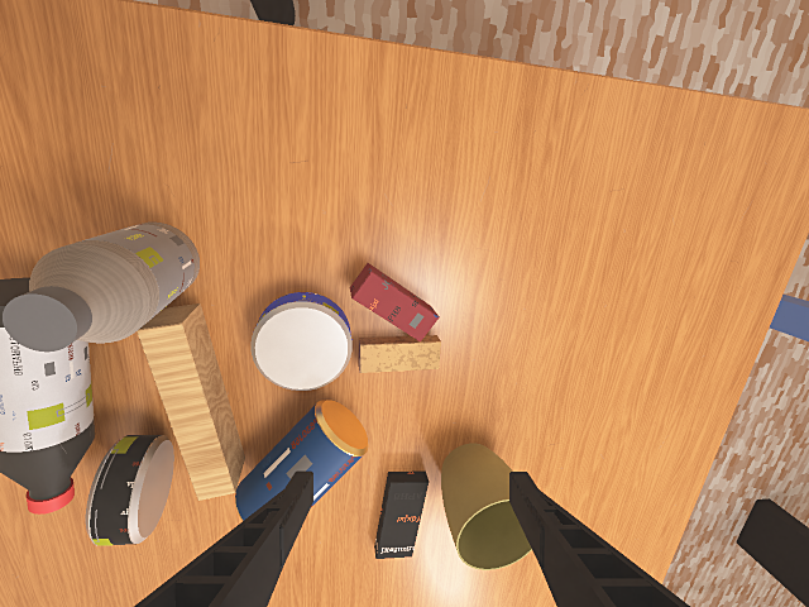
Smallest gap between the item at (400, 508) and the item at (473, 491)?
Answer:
0.5 inches
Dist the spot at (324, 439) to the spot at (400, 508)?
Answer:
6.5 inches
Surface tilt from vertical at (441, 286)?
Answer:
90°
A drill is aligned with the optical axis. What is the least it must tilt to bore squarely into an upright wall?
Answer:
68°
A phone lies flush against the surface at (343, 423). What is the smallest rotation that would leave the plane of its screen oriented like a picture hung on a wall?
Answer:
0°
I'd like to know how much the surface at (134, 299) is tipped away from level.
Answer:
58°
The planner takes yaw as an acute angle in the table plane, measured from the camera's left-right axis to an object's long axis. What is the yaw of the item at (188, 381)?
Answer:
85°
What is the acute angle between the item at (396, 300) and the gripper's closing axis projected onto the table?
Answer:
38°
